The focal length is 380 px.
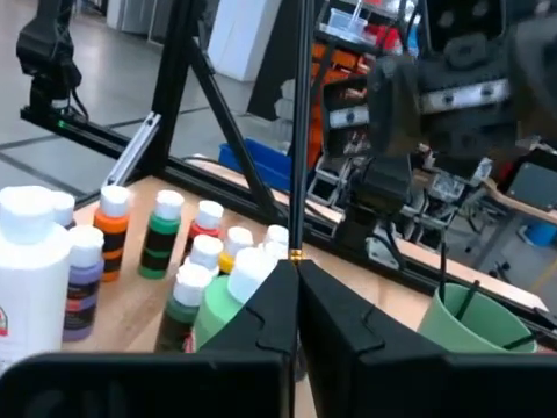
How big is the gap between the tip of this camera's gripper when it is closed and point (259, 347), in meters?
0.05

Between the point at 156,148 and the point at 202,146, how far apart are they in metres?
2.57

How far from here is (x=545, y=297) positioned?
2.80 m

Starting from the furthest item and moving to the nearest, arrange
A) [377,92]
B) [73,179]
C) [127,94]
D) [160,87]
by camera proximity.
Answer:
[127,94] → [73,179] → [160,87] → [377,92]

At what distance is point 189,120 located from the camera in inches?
143.96

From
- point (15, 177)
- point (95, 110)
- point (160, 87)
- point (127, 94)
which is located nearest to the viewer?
point (160, 87)

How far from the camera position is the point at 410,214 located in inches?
82.26

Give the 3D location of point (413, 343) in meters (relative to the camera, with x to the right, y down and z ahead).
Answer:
(0.022, 0.022, 0.062)

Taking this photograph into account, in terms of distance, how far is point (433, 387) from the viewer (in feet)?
0.12

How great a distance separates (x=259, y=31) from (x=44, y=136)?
3089 mm

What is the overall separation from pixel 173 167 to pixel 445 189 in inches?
67.60

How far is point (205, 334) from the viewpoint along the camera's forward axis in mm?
215

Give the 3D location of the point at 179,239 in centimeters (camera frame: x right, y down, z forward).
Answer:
(-13.3, 4.1, 49.6)

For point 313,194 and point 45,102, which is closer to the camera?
point 45,102

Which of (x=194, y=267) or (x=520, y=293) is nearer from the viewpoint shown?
(x=194, y=267)

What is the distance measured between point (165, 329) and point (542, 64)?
0.30 m

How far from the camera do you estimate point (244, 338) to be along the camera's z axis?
0.203 ft

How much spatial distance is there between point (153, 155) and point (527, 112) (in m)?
0.54

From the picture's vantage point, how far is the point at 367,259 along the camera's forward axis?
0.59 meters

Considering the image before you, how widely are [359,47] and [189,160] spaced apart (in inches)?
73.50

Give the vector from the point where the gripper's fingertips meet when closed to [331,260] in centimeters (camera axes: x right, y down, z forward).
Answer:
(7.7, 6.1, 47.8)

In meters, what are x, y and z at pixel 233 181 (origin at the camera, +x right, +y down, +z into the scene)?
(-0.083, -0.050, 0.688)

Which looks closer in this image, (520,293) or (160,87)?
(160,87)

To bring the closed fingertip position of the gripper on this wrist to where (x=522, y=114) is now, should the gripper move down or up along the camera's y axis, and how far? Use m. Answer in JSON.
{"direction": "up", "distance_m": 0.069}

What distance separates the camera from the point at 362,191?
1.830 feet

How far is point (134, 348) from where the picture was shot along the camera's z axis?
1.064ft

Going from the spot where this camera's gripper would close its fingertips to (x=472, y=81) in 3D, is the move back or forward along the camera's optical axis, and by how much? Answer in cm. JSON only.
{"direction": "forward", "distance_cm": 11.2}
